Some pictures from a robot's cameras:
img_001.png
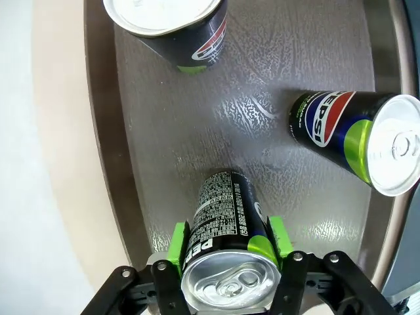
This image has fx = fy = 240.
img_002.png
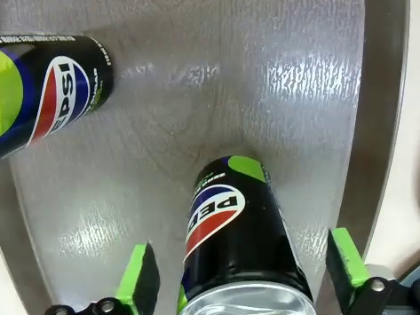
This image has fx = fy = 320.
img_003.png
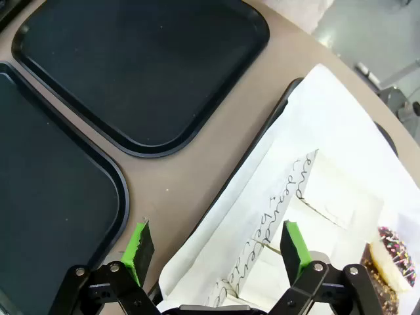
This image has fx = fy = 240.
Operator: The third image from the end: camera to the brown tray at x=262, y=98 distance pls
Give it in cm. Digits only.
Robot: 19.8
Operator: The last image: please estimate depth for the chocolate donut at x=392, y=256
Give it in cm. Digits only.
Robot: 19.6
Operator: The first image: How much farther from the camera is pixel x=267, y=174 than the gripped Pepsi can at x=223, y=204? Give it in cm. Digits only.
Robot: 7.6
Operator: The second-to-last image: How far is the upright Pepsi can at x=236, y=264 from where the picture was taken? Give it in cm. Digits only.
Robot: 10.4
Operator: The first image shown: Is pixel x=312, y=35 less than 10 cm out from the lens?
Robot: no
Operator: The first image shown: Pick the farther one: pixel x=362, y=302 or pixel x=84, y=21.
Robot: pixel x=84, y=21
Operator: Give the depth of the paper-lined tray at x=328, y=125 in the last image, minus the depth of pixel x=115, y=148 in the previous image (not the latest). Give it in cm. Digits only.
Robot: 5.6
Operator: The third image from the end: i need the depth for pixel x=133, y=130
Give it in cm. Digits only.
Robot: 20.8
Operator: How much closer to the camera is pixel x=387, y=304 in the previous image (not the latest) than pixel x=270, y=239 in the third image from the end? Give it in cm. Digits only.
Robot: 4.1
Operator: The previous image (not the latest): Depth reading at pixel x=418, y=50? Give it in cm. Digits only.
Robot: 17.4
